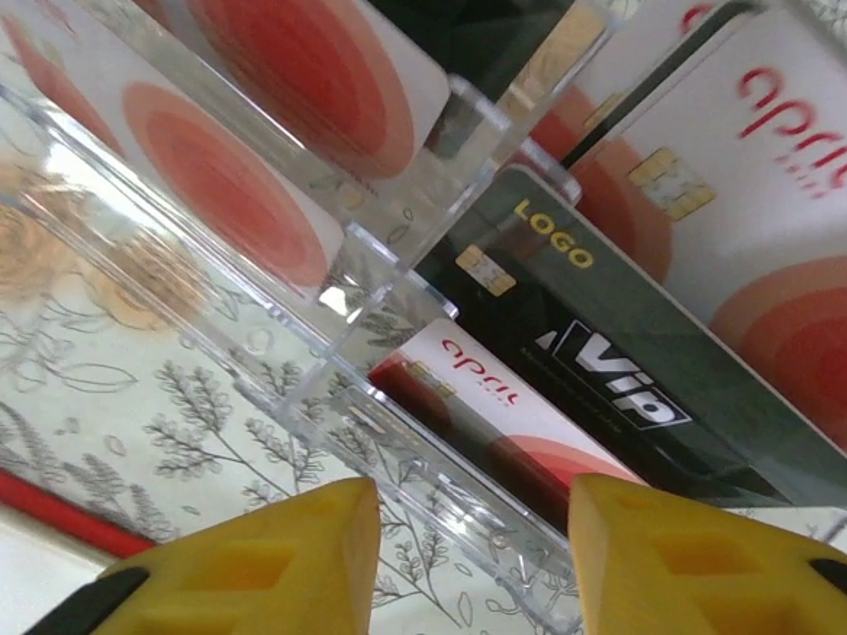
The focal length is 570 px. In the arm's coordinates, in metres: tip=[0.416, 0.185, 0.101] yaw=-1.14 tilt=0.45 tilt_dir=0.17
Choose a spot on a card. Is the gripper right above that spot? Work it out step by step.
Card: at (553, 300)
Spot straight below the gripper: (450, 435)
Gap right in the image ≈ 0.016 m
Gap up in the image ≈ 0.032 m
Image right, in the arm's axes = (cos(yaw), sin(yaw)) = (cos(-1.14), sin(-1.14)) = (0.418, -0.909)
Image up, in the arm's axes = (-sin(yaw), cos(yaw)) = (0.909, 0.418)
Move = gap right × image right + gap up × image up = 0.016 × (0.418, -0.909) + 0.032 × (0.909, 0.418) = (0.036, -0.001) m
New position = tip + move = (0.416, 0.185) + (0.036, -0.001) = (0.452, 0.184) m
Distance to move = √(0.036² + (-0.001)²) = 0.036 m
Lined up (within 0.02 m)? 0.036 ≥ 0.02, so no
